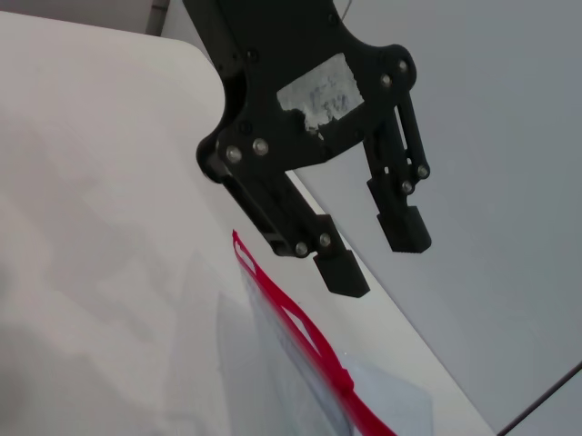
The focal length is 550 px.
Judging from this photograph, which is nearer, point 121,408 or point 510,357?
point 121,408

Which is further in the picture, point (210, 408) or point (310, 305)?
point (310, 305)

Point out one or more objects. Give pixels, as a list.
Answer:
- zipper [291, 318]

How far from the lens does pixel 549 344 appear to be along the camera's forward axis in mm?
432

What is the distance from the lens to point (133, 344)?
14.00 inches

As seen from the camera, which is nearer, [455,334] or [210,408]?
[210,408]

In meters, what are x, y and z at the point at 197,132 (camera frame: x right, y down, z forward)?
(-0.106, -0.093, 0.587)

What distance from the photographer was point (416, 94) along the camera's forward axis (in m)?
0.513

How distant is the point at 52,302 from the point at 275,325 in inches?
6.29

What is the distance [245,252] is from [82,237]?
0.443ft

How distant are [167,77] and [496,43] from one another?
1.228ft

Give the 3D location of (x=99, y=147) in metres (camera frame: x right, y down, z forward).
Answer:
(-0.176, -0.064, 0.493)

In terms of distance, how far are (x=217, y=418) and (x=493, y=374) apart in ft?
0.829

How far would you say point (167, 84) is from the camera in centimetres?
63.9

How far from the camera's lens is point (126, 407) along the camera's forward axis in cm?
32.3

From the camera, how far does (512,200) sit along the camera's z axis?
0.448m

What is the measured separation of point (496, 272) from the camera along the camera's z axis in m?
0.465

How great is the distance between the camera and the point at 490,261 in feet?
1.536
